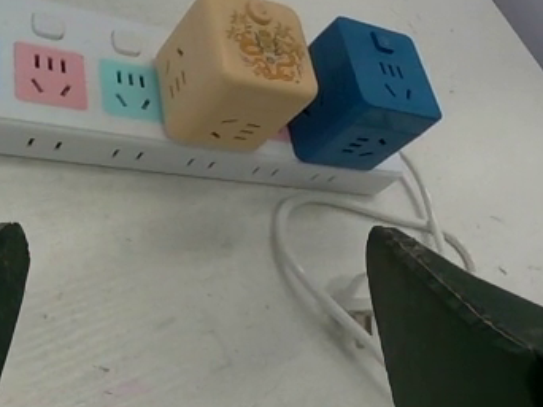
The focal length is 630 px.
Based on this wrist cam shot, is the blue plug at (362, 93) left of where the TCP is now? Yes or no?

no

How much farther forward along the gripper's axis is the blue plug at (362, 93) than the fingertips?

0.15m

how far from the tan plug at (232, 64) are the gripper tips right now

0.14m

